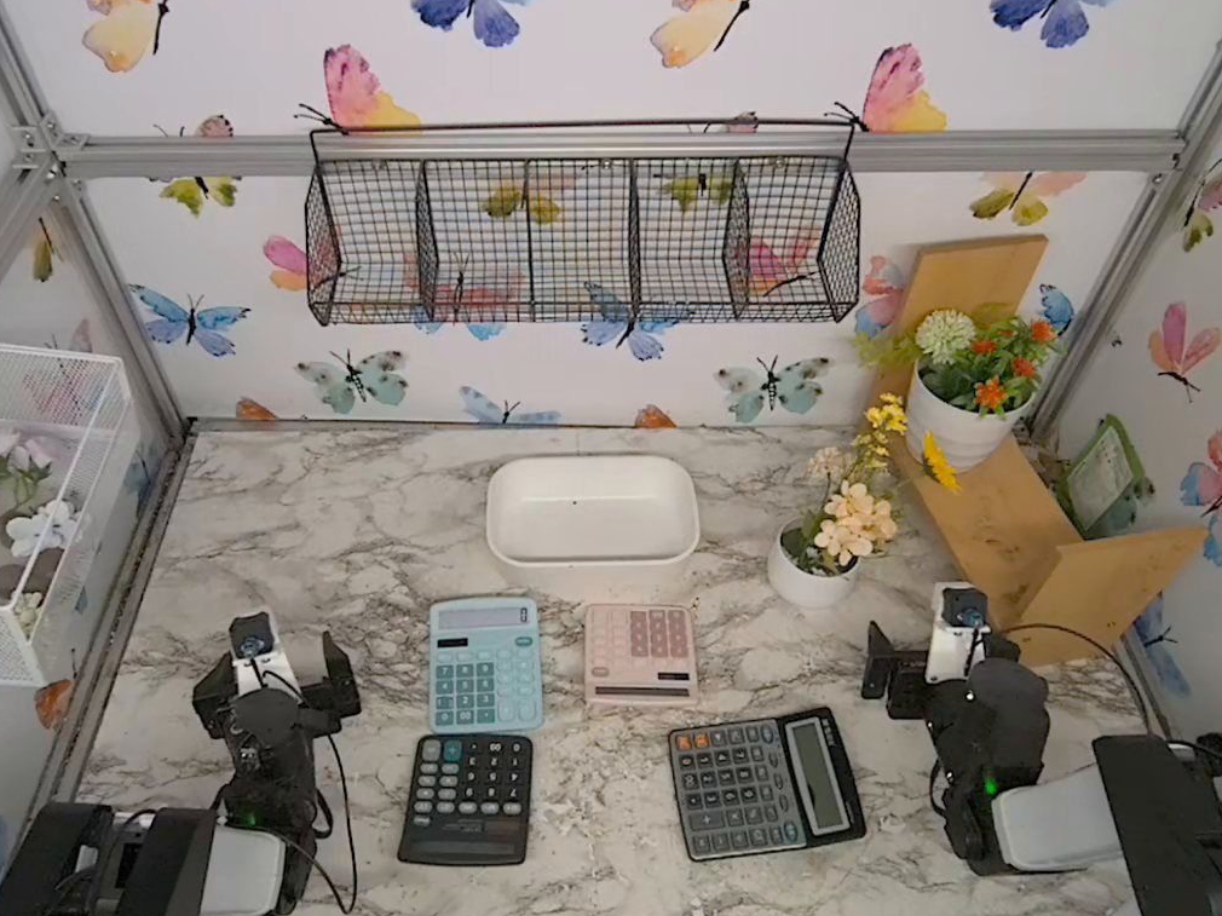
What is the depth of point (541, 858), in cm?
87.7
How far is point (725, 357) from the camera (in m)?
1.18
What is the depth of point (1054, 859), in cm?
63.9
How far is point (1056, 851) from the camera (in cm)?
63.1
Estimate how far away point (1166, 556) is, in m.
0.86
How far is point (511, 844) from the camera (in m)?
0.85
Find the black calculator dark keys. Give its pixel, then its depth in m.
(465, 799), 0.881 m
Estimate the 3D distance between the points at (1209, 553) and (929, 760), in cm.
36.8
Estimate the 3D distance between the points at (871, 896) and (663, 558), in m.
0.39
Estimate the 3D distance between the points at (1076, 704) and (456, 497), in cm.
74.3
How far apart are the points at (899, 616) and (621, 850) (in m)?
0.42
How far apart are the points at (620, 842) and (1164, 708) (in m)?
0.65
